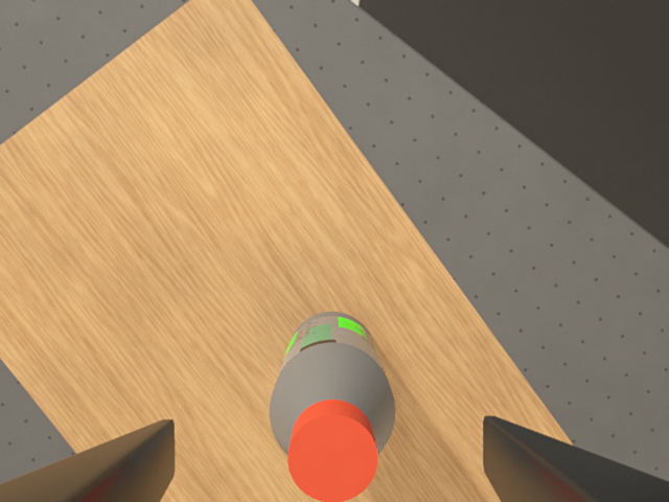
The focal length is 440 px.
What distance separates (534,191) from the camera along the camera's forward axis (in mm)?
263

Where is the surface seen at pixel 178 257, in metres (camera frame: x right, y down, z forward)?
(-0.093, 0.004, 0.263)

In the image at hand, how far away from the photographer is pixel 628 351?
26.9 centimetres

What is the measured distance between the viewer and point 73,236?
0.860 ft

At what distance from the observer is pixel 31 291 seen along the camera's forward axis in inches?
10.38

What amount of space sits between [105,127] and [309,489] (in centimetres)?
22.6

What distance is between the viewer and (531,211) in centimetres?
26.4

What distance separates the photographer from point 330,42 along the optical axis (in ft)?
0.845

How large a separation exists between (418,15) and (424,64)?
2.466 ft

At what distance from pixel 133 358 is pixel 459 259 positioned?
204mm

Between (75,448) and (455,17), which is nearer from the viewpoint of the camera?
(75,448)

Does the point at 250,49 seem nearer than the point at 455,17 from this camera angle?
Yes

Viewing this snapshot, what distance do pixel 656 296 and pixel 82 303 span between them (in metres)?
0.344

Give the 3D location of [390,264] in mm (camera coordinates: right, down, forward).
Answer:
(33, 8, 265)

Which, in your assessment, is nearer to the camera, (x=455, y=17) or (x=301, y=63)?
(x=301, y=63)

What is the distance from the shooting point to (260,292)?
0.265 m

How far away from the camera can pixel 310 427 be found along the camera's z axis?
0.147m
